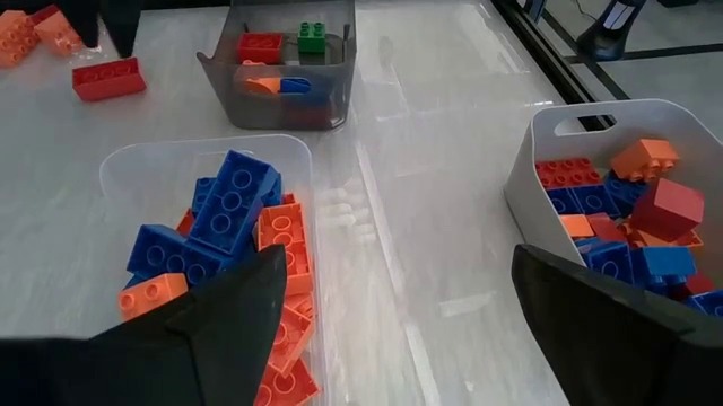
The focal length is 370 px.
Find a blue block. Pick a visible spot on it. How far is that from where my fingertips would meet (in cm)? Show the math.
Where the fingertips would meet: at (398, 266), depth ≈ 10.9 cm
Blue block: at (224, 223), depth ≈ 24.3 cm
Ahead = object depth − fingertip depth = 24.3 − 10.9 = 13.4 cm
Right of the fingertips ≈ -10.2 cm
Down from the fingertips ≈ -0.5 cm
Distance = √(ahead² + right² + down²) = √(13.4² + (-10.2)² + (-0.5)²) = 16.8 cm
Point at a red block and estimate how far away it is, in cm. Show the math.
Position in the image: (111, 79)
Edge pixels: (74, 86), (140, 74)
Span in the image = √((140 − 74)² + (86 − 74)²) = 67 px
True span ≈ 6.7 cm
Depth = focal length × true span ÷ span in the image = 370 × 6.7 ÷ 67 = 37.0 cm
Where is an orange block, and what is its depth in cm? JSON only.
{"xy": [151, 293], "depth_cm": 21.0}
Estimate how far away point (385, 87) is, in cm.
43.1
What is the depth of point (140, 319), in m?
0.06
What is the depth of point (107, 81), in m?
0.39
